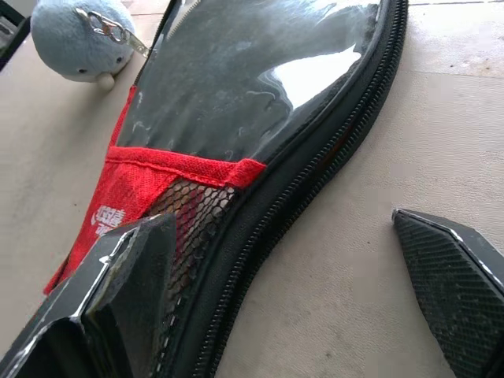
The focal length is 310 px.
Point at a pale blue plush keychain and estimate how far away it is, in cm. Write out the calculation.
Pixel: (79, 40)
Opposite edges: (35, 45), (145, 45)
Apparent size = 145 - 35 = 110 px
Actual size ≈ 8.1 cm
Distance = focal length * actual size / apparent size = 310 * 8.1 / 110 = 22.8 cm
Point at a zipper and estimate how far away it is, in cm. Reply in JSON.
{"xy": [315, 168], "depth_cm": 10.4}
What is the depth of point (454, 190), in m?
0.096
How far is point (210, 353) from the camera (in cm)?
10.0
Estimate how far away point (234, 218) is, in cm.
10.2
